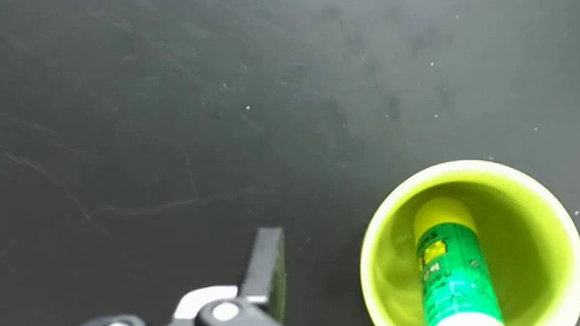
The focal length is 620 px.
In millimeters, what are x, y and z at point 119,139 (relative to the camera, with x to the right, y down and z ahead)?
(-93, -13, 351)

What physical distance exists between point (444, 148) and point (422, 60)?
50 millimetres

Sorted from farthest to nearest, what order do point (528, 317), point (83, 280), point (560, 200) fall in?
point (83, 280) > point (560, 200) > point (528, 317)

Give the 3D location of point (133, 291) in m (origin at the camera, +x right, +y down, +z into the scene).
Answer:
(-0.085, 0.070, 0.343)

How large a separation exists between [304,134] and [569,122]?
144mm

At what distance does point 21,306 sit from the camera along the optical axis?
1.144 ft

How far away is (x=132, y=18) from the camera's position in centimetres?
35.7

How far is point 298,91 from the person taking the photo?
13.50 inches

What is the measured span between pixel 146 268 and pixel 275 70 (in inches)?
5.10

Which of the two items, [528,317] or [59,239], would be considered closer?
[528,317]

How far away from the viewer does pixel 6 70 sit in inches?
14.24

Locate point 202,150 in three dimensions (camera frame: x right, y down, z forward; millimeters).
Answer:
(-48, -7, 345)

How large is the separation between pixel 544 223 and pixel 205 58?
0.202 metres

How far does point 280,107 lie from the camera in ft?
1.126

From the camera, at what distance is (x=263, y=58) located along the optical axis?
34.7 cm

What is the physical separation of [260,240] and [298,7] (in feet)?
0.750

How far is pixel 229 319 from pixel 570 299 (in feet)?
0.537

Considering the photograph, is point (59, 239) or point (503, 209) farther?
point (59, 239)

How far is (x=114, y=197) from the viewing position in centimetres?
34.8

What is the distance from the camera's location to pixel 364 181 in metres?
0.334

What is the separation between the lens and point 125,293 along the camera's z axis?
0.343 m

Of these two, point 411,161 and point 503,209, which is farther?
point 411,161

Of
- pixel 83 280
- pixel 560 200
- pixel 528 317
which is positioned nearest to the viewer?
pixel 528 317
